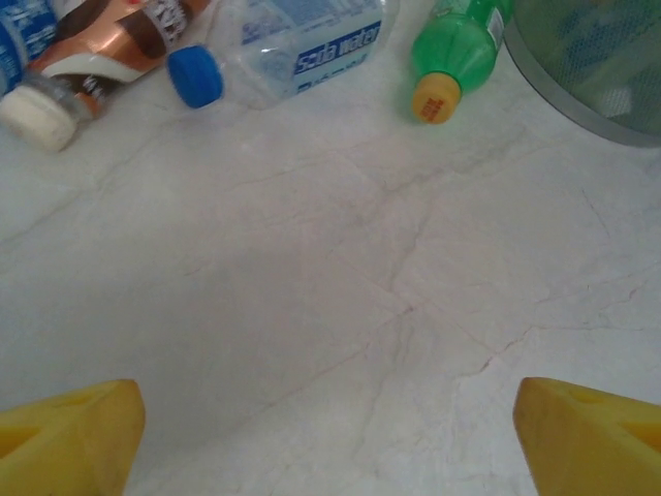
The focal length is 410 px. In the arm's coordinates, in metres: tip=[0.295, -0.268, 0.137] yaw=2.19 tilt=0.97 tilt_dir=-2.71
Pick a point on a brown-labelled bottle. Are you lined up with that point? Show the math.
Brown-labelled bottle: at (113, 36)
Spot straight below the gripper: (261, 435)
Gap right in the image ~ -0.099 m
Gap up in the image ~ 0.191 m
Image right, in the arm's axes = (cos(yaw), sin(yaw)) = (cos(2.19), sin(2.19)) = (-0.580, 0.814)
Image up, in the arm's axes = (-sin(yaw), cos(yaw)) = (-0.814, -0.580)
Move = gap right * image right + gap up * image up = -0.099 * (-0.580, 0.814) + 0.191 * (-0.814, -0.580) = (-0.098, -0.191) m
New position = tip + move = (0.295, -0.268) + (-0.098, -0.191) = (0.197, -0.459) m
Length of the move = sqrt((-0.098)**2 + (-0.191)**2) = 0.215 m
Lined up (within 0.02 m)? 0.215 >= 0.02, so no
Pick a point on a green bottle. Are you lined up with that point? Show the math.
Green bottle: at (454, 47)
Spot straight below the gripper: (261, 435)
Gap right in the image ~ 0.105 m
Gap up in the image ~ 0.233 m
Image right, in the arm's axes = (cos(yaw), sin(yaw)) = (cos(2.19), sin(2.19)) = (-0.580, 0.814)
Image up, in the arm's axes = (-sin(yaw), cos(yaw)) = (-0.814, -0.580)
Move = gap right * image right + gap up * image up = 0.105 * (-0.580, 0.814) + 0.233 * (-0.814, -0.580) = (-0.251, -0.050) m
New position = tip + move = (0.295, -0.268) + (-0.251, -0.050) = (0.044, -0.318) m
Length of the move = sqrt((-0.251)**2 + (-0.050)**2) = 0.256 m
Lined up (within 0.02 m)? 0.256 >= 0.02, so no
